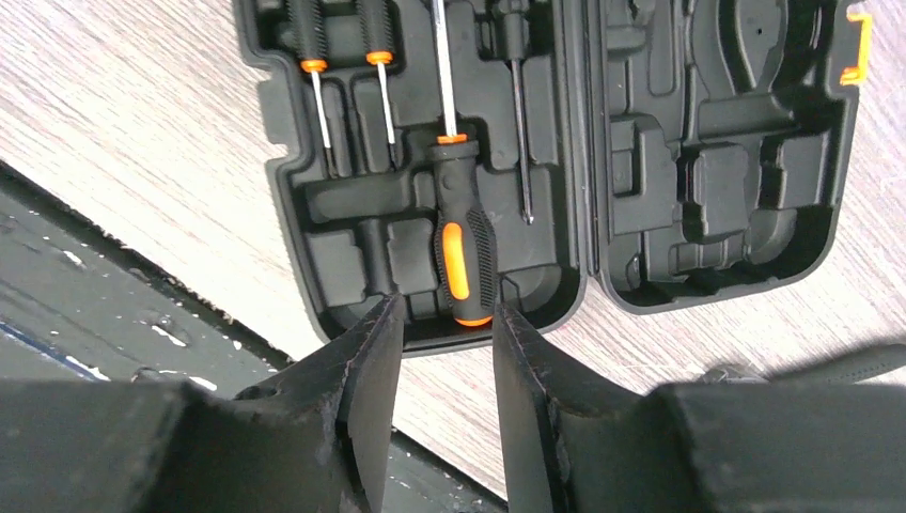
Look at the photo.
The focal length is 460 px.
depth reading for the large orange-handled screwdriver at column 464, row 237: 229 millimeters
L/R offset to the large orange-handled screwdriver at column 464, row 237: 7 millimeters right
